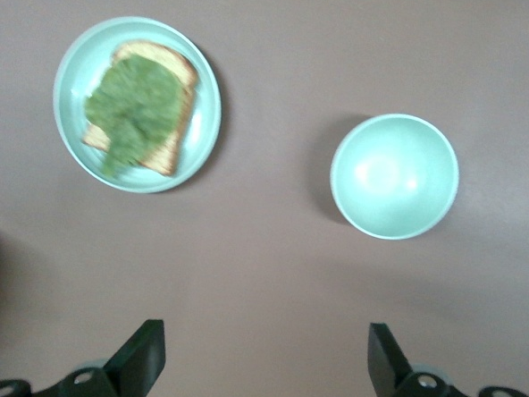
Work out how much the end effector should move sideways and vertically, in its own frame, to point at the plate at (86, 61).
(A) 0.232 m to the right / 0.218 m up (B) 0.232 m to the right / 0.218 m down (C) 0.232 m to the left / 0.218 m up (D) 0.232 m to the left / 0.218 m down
C
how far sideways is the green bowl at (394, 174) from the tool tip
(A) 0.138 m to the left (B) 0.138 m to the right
B
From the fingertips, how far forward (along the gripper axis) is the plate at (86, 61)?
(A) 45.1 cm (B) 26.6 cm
B
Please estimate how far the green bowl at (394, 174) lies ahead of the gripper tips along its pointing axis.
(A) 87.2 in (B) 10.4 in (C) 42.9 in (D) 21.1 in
B
